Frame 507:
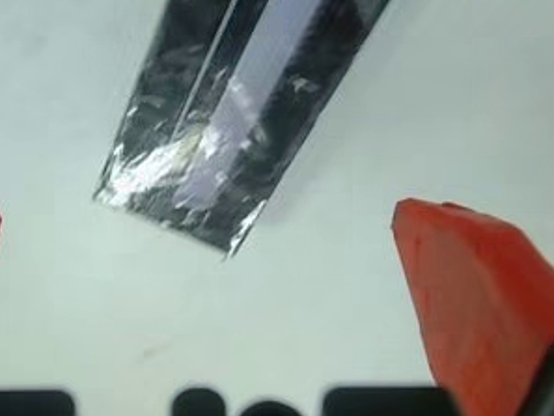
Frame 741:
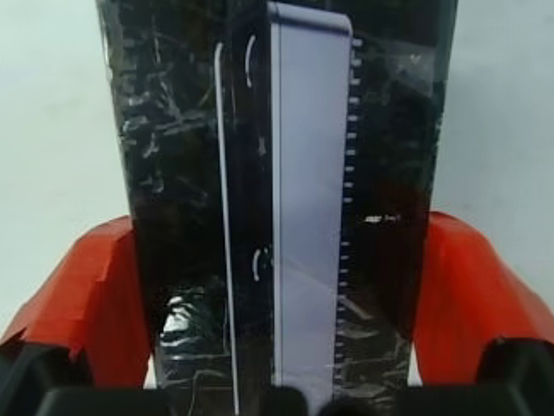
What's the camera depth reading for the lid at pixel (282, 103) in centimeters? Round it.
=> around 9 centimeters
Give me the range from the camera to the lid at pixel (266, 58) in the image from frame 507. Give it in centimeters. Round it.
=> around 17 centimeters
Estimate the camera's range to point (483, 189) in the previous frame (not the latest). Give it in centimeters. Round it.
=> around 22 centimeters
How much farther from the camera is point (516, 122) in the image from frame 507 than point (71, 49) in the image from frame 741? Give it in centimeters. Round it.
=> 4 centimeters
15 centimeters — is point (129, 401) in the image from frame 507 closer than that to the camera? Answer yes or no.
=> no
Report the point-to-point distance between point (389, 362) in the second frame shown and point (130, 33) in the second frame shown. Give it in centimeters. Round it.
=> around 8 centimeters
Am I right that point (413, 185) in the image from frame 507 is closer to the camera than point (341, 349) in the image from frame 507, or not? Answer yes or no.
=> yes
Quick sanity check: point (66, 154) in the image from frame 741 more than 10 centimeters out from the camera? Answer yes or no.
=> yes
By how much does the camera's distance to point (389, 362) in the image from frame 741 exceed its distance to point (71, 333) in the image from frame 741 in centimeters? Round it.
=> around 3 centimeters
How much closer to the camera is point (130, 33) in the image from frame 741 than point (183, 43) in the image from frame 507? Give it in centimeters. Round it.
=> 8 centimeters
